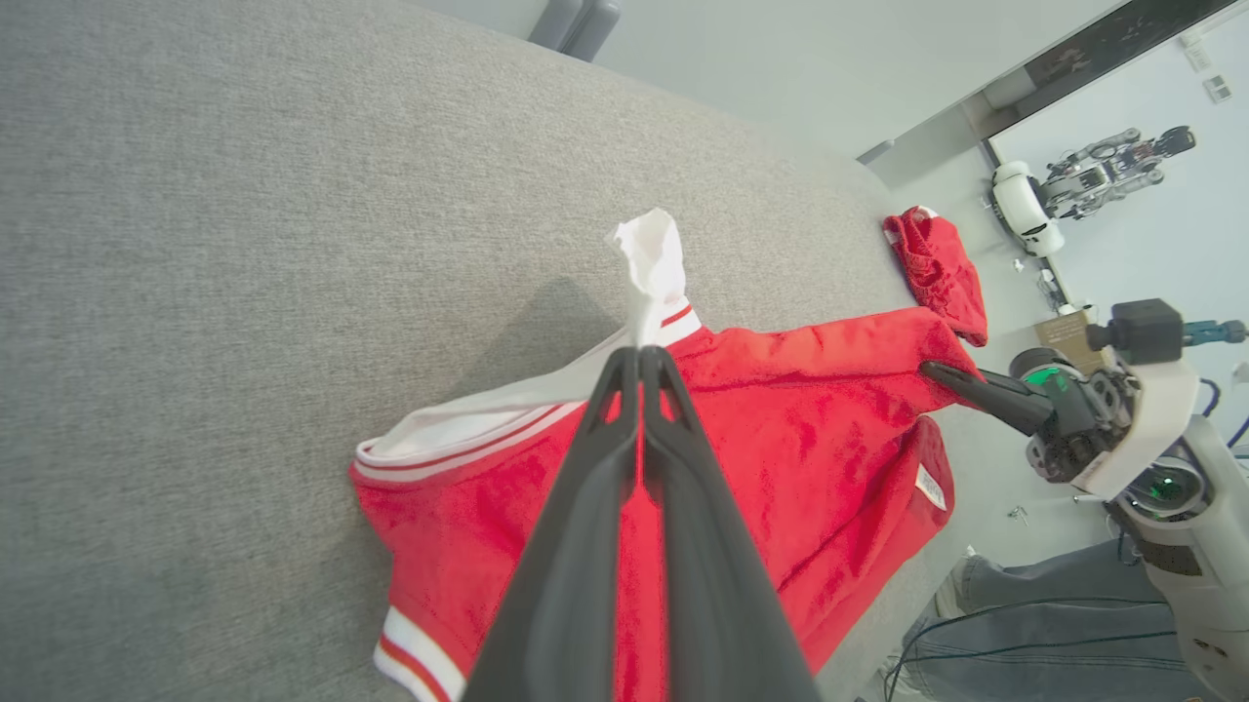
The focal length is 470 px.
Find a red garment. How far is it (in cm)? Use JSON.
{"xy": [943, 279], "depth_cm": 54.2}
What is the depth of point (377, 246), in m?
0.197
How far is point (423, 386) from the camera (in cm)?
18.9
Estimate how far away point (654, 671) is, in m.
0.200
